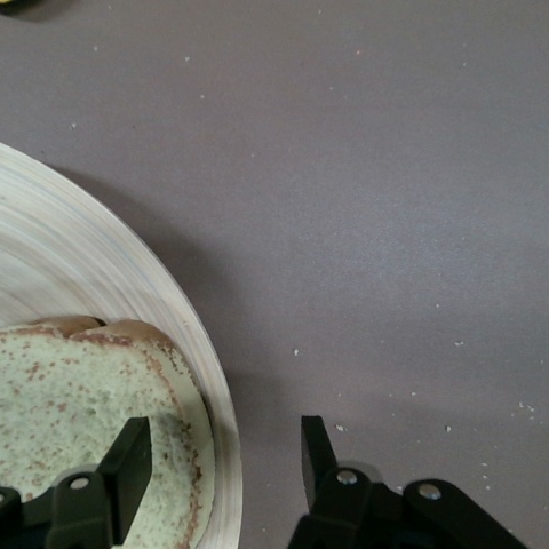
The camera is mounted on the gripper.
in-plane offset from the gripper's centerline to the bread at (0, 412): 8.1 centimeters to the left; 1.1 centimeters up
